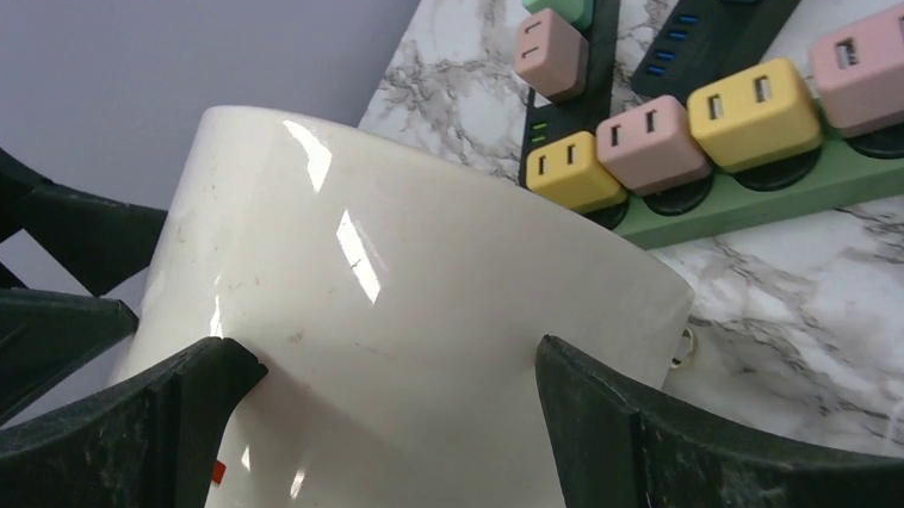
Should a rope on the green power strip be pulled leftwards to centre it in the frame?
=> Yes
Is the gripper's left side, from the camera's view, the side facing the yellow plug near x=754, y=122?
=> No
Would a gripper entering from the right border of the photo reach the green power strip sooner than one entering from the left border?
=> Yes
Which way should the gripper drift, right or left, to bump into the yellow plug?
=> Right
